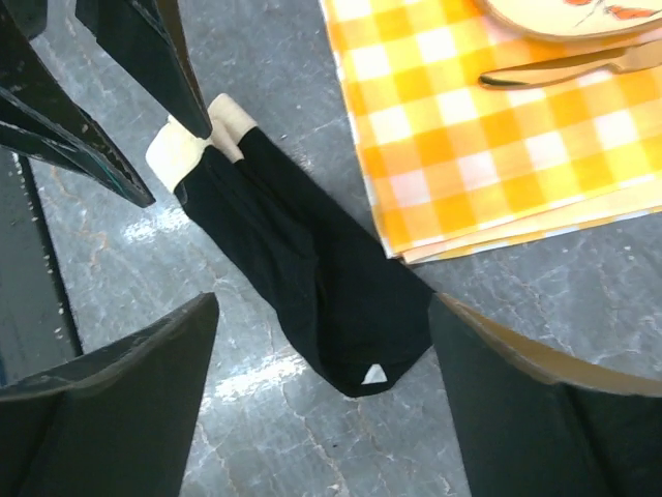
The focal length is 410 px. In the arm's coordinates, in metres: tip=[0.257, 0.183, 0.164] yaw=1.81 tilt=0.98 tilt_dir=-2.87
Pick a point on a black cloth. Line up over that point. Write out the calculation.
Black cloth: at (350, 305)
Going straight down, the gripper lands at: (333, 301)
Offset right in the picture ≈ 0.012 m
Offset up in the picture ≈ -0.003 m
Picture right, in the arm's axes = (cos(yaw), sin(yaw)) = (cos(1.81), sin(1.81)) = (-0.237, 0.972)
Picture up, in the arm's axes = (-sin(yaw), cos(yaw)) = (-0.972, -0.237)
Move = offset right × picture right + offset up × picture up = 0.012 × (-0.237, 0.972) + (-0.003) × (-0.972, -0.237) = (0.000, 0.012) m
New position = tip + move = (0.257, 0.183) + (0.000, 0.012) = (0.257, 0.195) m
Distance to move = √(0.000² + 0.012²) = 0.012 m
Lined up already (within 0.02 m)? 0.012 < 0.02, so yes
